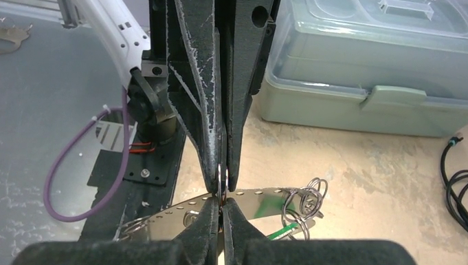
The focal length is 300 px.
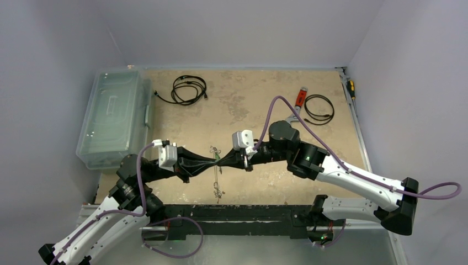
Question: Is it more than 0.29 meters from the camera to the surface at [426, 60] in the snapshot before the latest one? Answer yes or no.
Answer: Yes.

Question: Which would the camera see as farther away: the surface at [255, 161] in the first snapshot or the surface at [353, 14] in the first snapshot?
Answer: The surface at [255, 161] in the first snapshot.

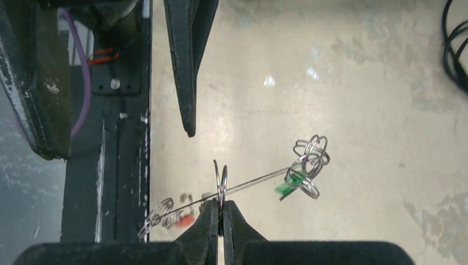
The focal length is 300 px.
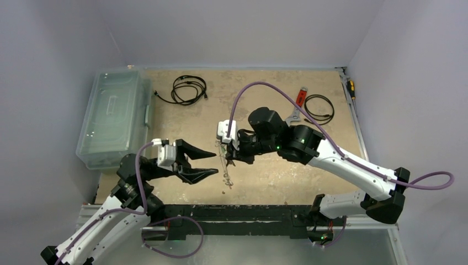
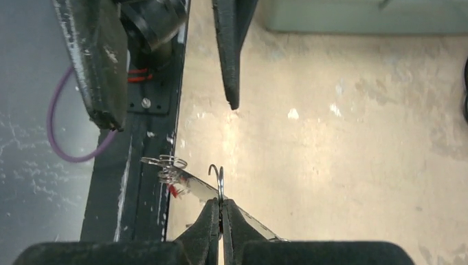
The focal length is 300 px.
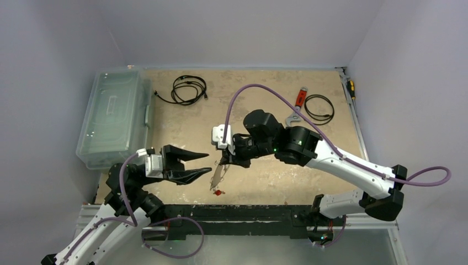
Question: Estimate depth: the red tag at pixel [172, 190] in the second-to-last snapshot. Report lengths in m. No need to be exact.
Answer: 0.42 meters.

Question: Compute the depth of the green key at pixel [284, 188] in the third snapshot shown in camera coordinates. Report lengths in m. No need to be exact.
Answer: 0.42 meters.

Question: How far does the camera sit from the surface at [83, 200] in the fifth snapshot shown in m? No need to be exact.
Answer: 0.40 meters.

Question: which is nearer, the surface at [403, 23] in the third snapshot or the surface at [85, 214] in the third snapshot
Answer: The surface at [85, 214] in the third snapshot.

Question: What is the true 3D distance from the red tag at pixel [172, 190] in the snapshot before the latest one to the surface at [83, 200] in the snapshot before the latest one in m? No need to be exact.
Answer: 0.12 meters.

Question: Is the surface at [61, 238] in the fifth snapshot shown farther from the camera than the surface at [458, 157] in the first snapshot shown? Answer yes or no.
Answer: No.

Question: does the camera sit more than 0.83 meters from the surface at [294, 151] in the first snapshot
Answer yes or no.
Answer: No.

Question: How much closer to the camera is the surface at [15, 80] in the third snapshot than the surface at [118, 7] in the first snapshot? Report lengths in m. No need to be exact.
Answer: 0.31 meters.

